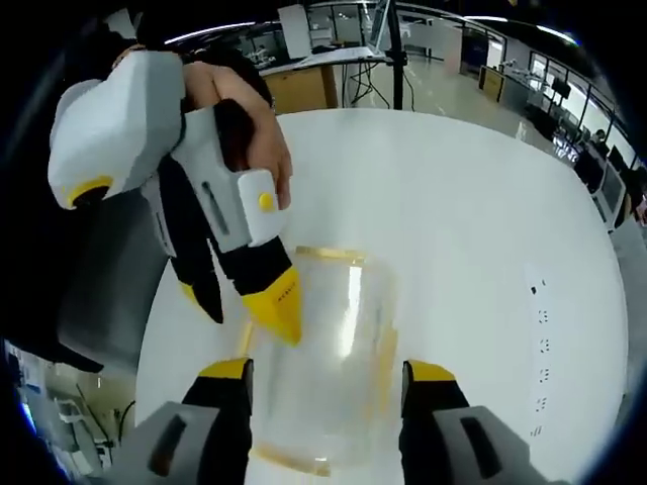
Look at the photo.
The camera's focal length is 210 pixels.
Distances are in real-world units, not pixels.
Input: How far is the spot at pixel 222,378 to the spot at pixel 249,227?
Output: Measured in 3D, the distance from the spot at pixel 222,378 to the spot at pixel 249,227 is 7.0 cm.
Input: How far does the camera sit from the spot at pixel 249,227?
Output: From the viewpoint of this photo, the spot at pixel 249,227 is 8.6 cm away.
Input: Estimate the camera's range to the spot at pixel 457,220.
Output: The range from the camera to the spot at pixel 457,220 is 26.3 cm.
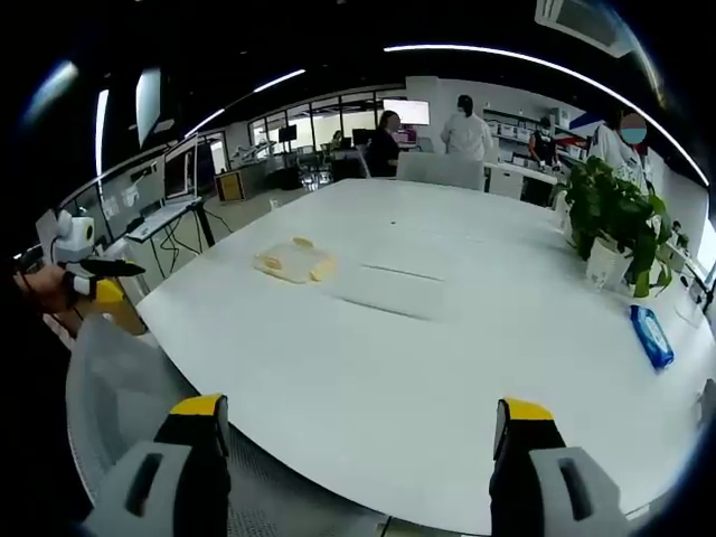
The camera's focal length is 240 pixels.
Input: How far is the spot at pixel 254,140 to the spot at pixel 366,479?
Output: Measured in 3D, the distance from the spot at pixel 254,140 to the spot at pixel 366,479 is 714.6 cm.
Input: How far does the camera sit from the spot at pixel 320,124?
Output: From the viewpoint of this photo, the spot at pixel 320,124 is 493.5 cm away.
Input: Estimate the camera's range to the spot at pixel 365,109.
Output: The range from the camera to the spot at pixel 365,109 is 448.1 cm.
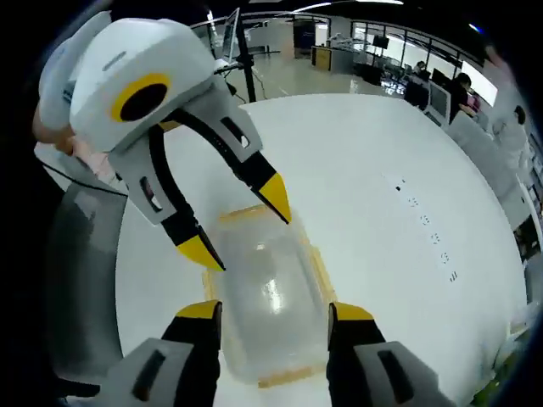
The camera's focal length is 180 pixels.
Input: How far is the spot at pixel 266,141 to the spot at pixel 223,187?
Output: Measured in 3D, the distance from the spot at pixel 266,141 to the spot at pixel 223,187 is 16.0 cm.
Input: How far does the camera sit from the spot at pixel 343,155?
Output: From the viewpoint of this photo, the spot at pixel 343,155 is 34.4 cm away.
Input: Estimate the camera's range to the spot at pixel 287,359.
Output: The range from the camera to the spot at pixel 287,359 is 16.7 cm.
